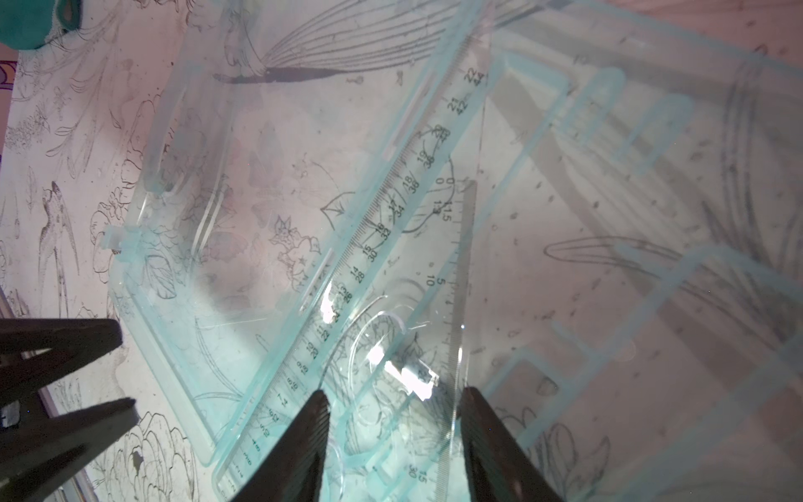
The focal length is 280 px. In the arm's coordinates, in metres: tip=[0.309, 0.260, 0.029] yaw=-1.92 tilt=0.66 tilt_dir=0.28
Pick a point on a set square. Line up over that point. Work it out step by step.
Set square: pixel (462, 260)
Spot straight below the gripper: (418, 383)
Error right in the picture: about 0.018 m
Error up in the picture: about 0.046 m
Picture right, in the arm's axes = (cos(yaw), sin(yaw)) = (cos(-1.92), sin(-1.92)) = (-0.342, -0.940)
Picture up, in the arm's axes = (-sin(yaw), cos(yaw)) = (0.940, -0.342)
Move = error right * picture right + error up * picture up = 0.018 * (-0.342, -0.940) + 0.046 * (0.940, -0.342) = (0.037, -0.033) m
Goal = tip + move = (0.309, 0.260) + (0.037, -0.033) = (0.346, 0.227) m
Distance to move = sqrt(0.037^2 + (-0.033)^2) = 0.050 m
Already lined up (within 0.02 m)? 0.050 >= 0.02, so no
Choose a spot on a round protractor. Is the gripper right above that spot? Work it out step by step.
Round protractor: pixel (368, 348)
Spot straight below the gripper: (418, 383)
Error right in the picture: about -0.023 m
Error up in the picture: about 0.011 m
Picture right, in the arm's axes = (cos(yaw), sin(yaw)) = (cos(-1.92), sin(-1.92)) = (-0.342, -0.940)
Picture up, in the arm's axes = (-sin(yaw), cos(yaw)) = (0.940, -0.342)
Move = error right * picture right + error up * picture up = -0.023 * (-0.342, -0.940) + 0.011 * (0.940, -0.342) = (0.018, 0.018) m
Goal = tip + move = (0.309, 0.260) + (0.018, 0.018) = (0.327, 0.278) m
Distance to move = sqrt(0.018^2 + 0.018^2) = 0.025 m
Lined up (within 0.02 m)? 0.025 >= 0.02, so no
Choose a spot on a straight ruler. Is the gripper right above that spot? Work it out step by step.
Straight ruler: pixel (391, 204)
Spot straight below the gripper: (418, 383)
Error right in the picture: about -0.011 m
Error up in the picture: about 0.069 m
Picture right, in the arm's axes = (cos(yaw), sin(yaw)) = (cos(-1.92), sin(-1.92)) = (-0.342, -0.940)
Picture up, in the arm's axes = (-sin(yaw), cos(yaw)) = (0.940, -0.342)
Move = error right * picture right + error up * picture up = -0.011 * (-0.342, -0.940) + 0.069 * (0.940, -0.342) = (0.069, -0.013) m
Goal = tip + move = (0.309, 0.260) + (0.069, -0.013) = (0.378, 0.247) m
Distance to move = sqrt(0.069^2 + (-0.013)^2) = 0.070 m
Lined up (within 0.02 m)? 0.070 >= 0.02, so no
